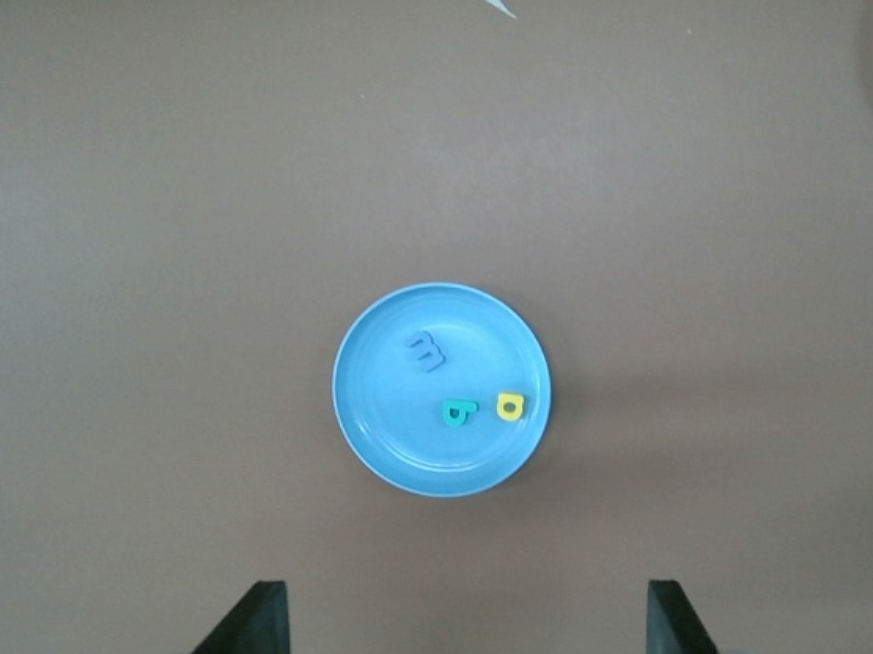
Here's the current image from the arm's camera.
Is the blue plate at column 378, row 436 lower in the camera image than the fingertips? No.
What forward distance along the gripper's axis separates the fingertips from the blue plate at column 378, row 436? 15.9 in or so.
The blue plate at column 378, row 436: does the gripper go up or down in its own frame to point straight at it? It's down in the gripper's frame.
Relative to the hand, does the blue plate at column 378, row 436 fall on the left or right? Left, that's it.
